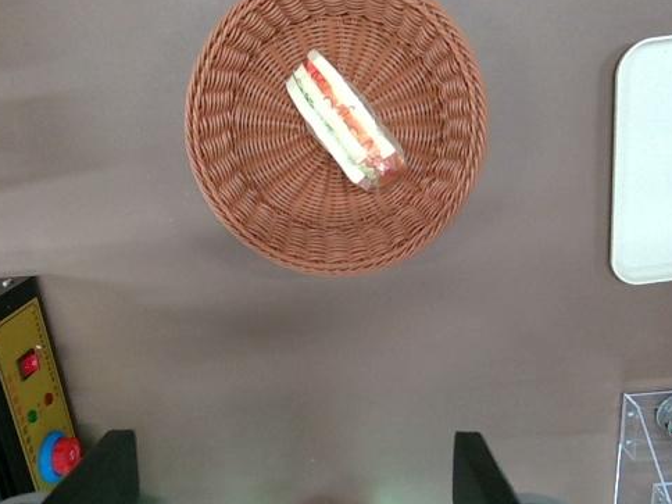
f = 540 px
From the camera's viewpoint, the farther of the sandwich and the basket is the basket.
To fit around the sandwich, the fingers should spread 52 mm.
